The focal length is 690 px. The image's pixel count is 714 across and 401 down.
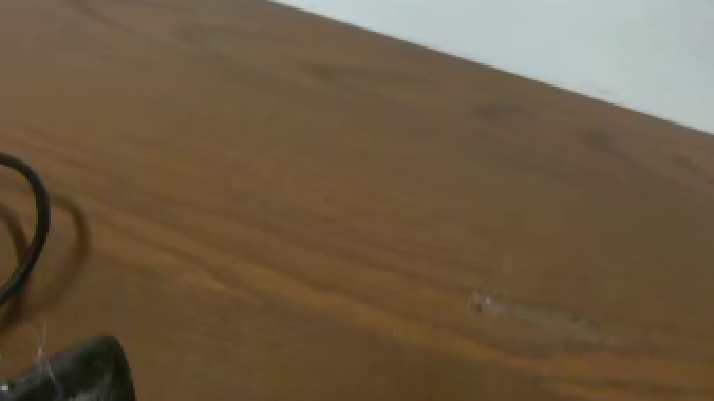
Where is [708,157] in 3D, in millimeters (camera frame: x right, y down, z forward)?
(301, -36, 549)

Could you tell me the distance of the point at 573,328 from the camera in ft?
1.168

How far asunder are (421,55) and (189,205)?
11.37 inches

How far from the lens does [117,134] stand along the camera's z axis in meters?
0.422

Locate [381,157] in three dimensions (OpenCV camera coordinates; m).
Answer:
(0.017, -0.029, 0.455)

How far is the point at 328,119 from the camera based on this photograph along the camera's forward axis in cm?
47.9

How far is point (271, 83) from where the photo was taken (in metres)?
0.505

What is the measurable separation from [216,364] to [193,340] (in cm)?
1.6

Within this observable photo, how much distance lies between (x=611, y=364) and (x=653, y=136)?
288 mm

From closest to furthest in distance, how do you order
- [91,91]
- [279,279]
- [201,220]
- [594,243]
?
[279,279]
[201,220]
[594,243]
[91,91]

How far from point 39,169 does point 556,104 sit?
1.280 feet

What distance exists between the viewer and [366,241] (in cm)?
38.3

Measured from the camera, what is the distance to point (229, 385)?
0.296 metres

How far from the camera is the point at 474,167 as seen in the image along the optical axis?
464mm

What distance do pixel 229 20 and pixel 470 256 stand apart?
12.26 inches

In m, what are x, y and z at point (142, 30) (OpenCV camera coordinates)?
(-0.158, -0.128, 0.533)

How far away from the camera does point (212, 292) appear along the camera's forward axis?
0.335 metres

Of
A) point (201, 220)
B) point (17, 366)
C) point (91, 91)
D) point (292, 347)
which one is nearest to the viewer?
point (17, 366)

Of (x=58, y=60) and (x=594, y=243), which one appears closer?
(x=594, y=243)

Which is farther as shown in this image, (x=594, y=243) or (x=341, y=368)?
(x=594, y=243)

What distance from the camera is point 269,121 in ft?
1.518

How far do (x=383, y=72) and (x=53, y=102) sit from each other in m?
0.238
